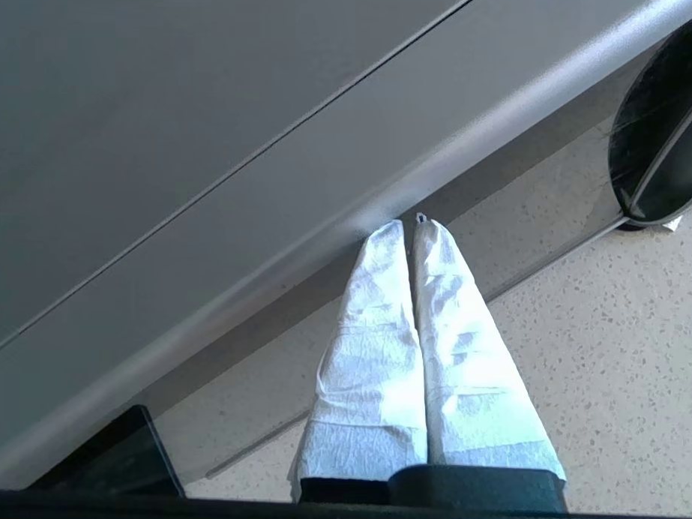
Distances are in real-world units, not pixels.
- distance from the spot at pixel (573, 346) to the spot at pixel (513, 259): 7.4 centimetres
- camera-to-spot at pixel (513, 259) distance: 35.3 centimetres
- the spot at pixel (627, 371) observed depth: 31.7 centimetres
